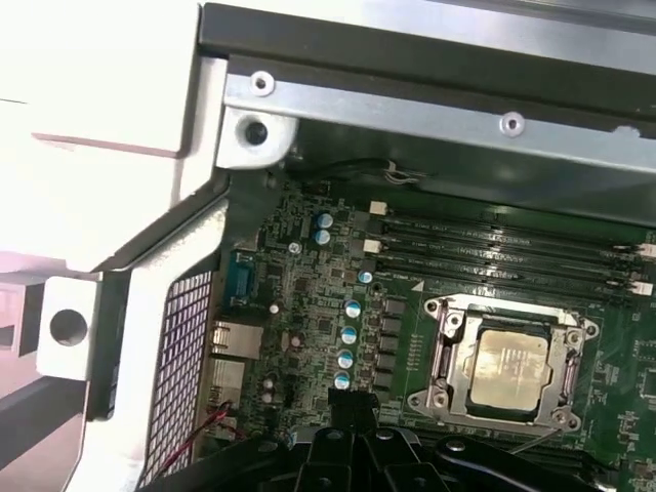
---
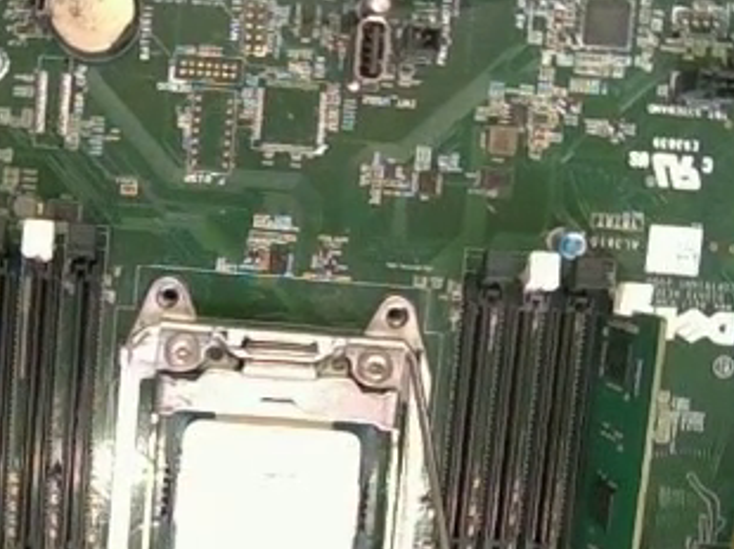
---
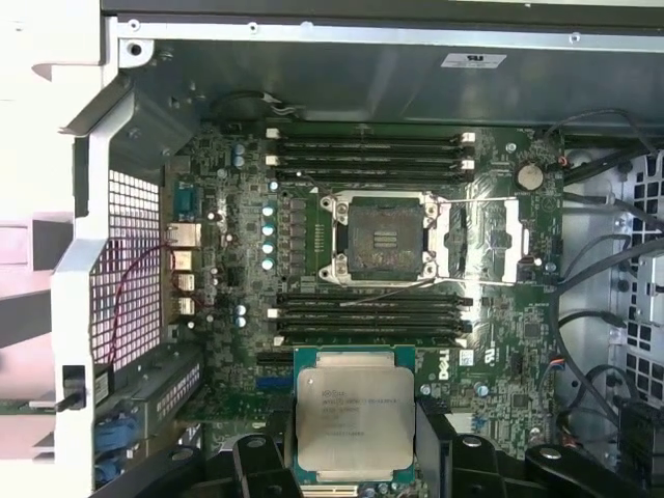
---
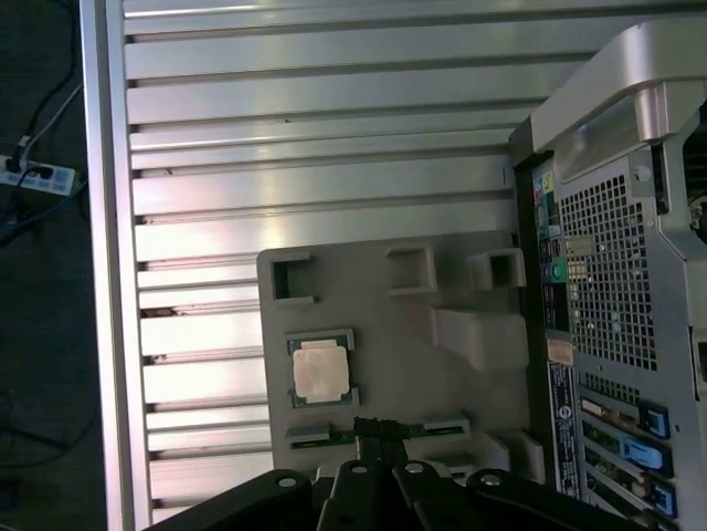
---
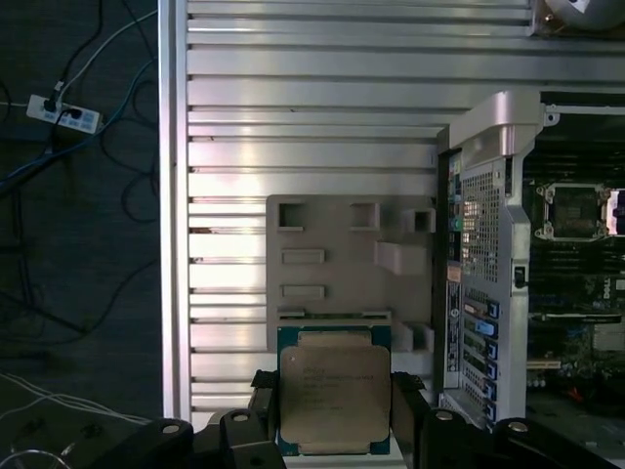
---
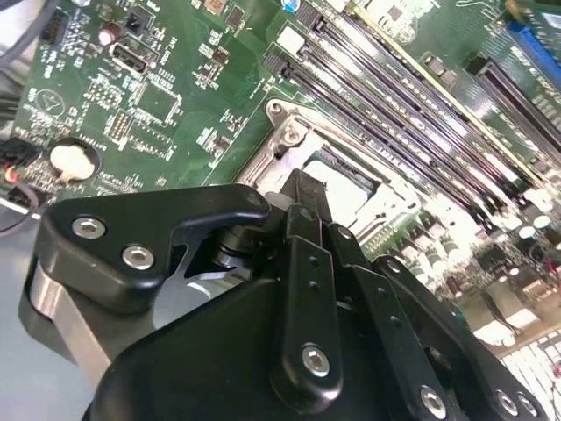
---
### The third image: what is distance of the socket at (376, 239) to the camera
The range from the camera to the socket at (376, 239) is 32.2 centimetres.

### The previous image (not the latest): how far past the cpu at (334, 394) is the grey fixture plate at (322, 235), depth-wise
The extra depth of the grey fixture plate at (322, 235) over the cpu at (334, 394) is 35.5 centimetres.

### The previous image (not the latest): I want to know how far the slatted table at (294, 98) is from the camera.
The camera is separated from the slatted table at (294, 98) by 50.0 centimetres.

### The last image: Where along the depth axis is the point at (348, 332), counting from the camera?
The camera is separated from the point at (348, 332) by 8.3 centimetres.

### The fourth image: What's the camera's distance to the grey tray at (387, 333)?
The range from the camera to the grey tray at (387, 333) is 36.3 centimetres.

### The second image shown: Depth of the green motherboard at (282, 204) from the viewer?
From the look of it, the green motherboard at (282, 204) is 22.8 centimetres from the camera.

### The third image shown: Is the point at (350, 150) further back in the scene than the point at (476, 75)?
yes

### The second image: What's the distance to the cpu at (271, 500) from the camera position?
The depth of the cpu at (271, 500) is 22.4 centimetres.

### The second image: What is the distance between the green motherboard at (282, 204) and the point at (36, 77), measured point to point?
The Euclidean distance from the green motherboard at (282, 204) to the point at (36, 77) measures 6.7 centimetres.

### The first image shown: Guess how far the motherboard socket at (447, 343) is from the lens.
The distance from the camera to the motherboard socket at (447, 343) comes out to 23.0 centimetres.

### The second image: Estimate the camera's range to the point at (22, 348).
In camera coordinates, the point at (22, 348) has a depth of 22.0 centimetres.

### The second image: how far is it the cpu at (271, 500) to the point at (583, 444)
As the crow flies, the cpu at (271, 500) to the point at (583, 444) is 7.7 centimetres.

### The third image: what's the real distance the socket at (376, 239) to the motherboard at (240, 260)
The vector from the socket at (376, 239) to the motherboard at (240, 260) has a length of 10.8 centimetres.

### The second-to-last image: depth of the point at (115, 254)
The point at (115, 254) is at a depth of 130.7 centimetres.

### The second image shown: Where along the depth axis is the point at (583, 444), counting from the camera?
In camera coordinates, the point at (583, 444) has a depth of 23.7 centimetres.

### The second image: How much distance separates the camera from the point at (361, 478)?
The point at (361, 478) has a depth from the camera of 23.2 centimetres.

